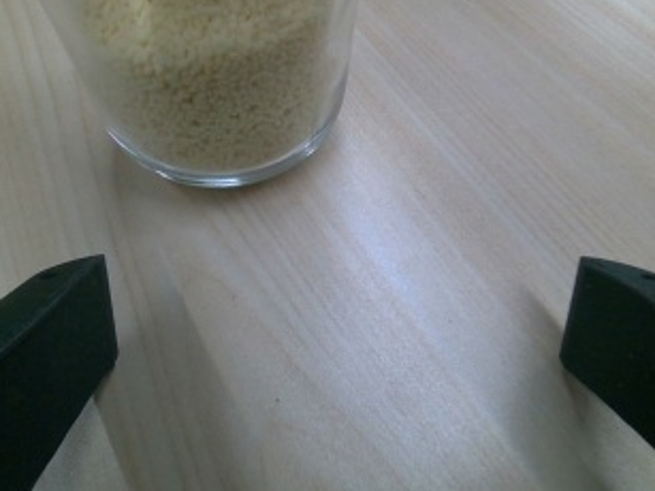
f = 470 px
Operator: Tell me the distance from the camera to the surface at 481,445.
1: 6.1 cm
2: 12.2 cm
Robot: 2
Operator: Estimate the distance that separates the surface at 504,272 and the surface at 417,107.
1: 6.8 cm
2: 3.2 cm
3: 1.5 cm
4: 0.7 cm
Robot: 1
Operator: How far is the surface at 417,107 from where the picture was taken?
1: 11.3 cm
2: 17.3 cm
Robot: 2
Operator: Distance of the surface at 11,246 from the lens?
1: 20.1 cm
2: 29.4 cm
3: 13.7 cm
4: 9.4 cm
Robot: 3
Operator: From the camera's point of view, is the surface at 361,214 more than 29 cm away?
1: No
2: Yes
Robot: 1
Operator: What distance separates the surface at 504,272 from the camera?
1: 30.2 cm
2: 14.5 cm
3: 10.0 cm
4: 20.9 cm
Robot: 2
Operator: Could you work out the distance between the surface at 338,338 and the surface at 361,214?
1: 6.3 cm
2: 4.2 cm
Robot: 2
